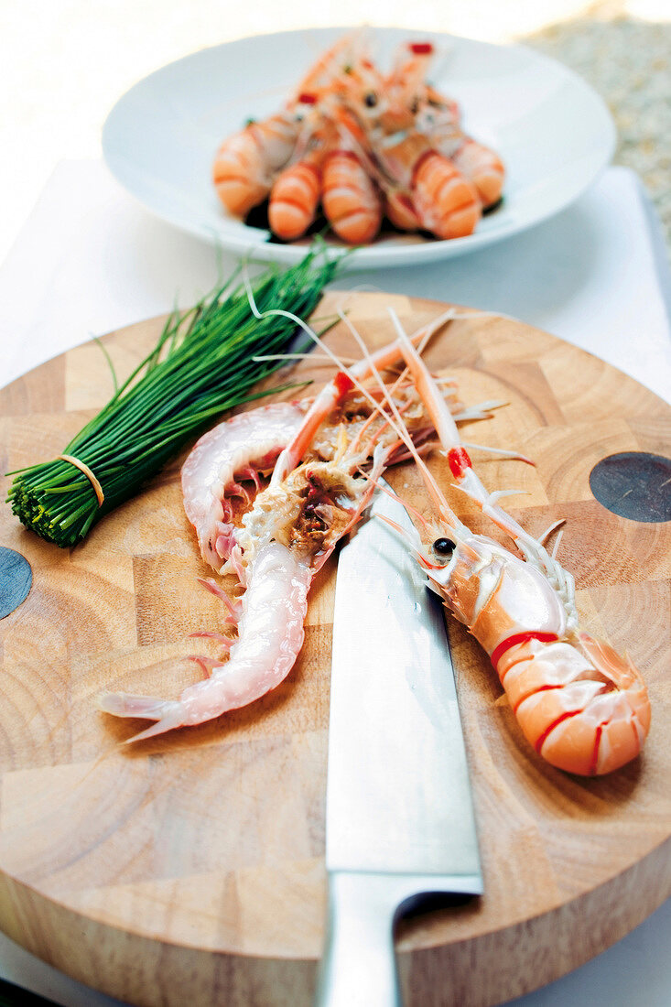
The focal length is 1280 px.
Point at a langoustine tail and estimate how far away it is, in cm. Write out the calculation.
Location: (246, 655)
Opposite edges: (129, 739), (310, 578)
Size in pixels = √((310 - 129)² + (739 - 578)²) = 242 px
Physical size ≈ 8.3 cm
Depth = focal length · physical size / size in pixels = 1280 · 8.3 / 242 = 43.9 cm
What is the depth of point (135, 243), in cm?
70.4
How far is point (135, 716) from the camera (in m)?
0.420
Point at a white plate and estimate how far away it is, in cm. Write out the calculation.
Location: (272, 64)
Opposite edges: (102, 133), (614, 133)
Size in pixels = 614 - 102 = 512 px
Physical size ≈ 29.2 cm
Depth = focal length · physical size / size in pixels = 1280 · 29.2 / 512 = 73.0 cm
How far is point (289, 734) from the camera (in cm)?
42.4
